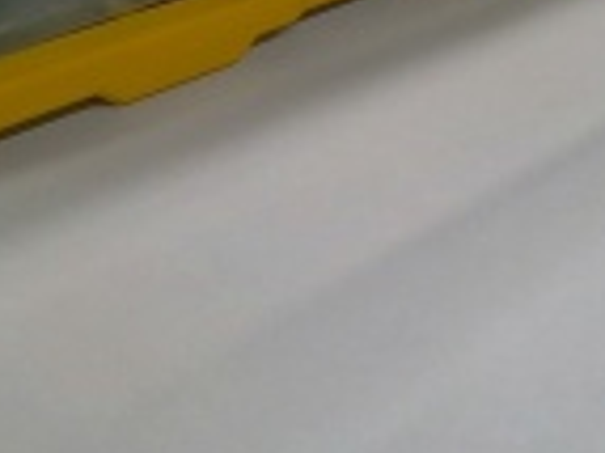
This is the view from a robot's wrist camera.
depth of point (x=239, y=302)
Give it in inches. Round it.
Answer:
10in
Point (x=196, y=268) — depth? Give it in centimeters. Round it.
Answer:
25cm
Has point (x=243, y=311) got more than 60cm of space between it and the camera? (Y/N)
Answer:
N
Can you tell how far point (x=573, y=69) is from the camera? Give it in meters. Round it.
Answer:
0.34m
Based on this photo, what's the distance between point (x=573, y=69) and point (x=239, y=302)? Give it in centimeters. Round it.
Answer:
17cm
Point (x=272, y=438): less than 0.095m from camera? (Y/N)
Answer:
N
